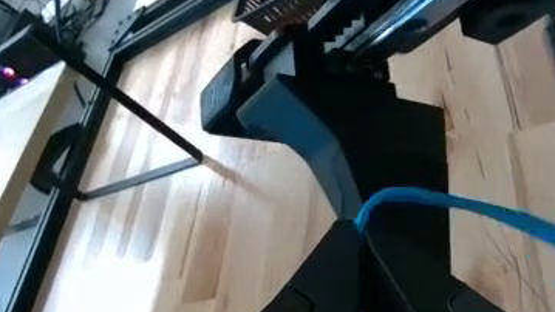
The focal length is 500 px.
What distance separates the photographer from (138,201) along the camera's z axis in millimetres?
517

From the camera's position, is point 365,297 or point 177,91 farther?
point 177,91

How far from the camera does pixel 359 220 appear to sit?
115 mm

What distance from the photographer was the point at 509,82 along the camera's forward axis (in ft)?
0.997

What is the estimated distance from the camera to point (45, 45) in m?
0.385

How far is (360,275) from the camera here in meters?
0.084

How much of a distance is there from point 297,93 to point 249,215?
27.5cm

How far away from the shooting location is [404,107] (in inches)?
5.68

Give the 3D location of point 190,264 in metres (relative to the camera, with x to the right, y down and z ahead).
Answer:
(-0.070, 0.089, 0.411)

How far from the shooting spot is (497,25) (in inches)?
5.44

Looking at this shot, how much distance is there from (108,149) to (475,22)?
55.1 centimetres

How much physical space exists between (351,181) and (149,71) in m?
0.589

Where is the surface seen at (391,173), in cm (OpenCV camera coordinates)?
(3.0, 0.5, 12.8)

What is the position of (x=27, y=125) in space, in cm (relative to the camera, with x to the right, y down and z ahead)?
(-18.0, -2.2, 37.3)

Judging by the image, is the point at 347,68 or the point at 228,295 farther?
the point at 228,295

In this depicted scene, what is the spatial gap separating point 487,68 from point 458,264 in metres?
0.135

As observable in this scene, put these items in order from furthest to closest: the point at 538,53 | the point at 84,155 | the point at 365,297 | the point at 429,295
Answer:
1. the point at 84,155
2. the point at 538,53
3. the point at 365,297
4. the point at 429,295

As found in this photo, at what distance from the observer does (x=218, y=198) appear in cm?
43.4

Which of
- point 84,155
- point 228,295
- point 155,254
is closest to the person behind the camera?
point 228,295

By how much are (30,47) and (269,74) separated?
32.9 centimetres

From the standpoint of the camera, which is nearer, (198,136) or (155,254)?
(155,254)

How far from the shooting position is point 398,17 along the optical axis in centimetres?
12.8
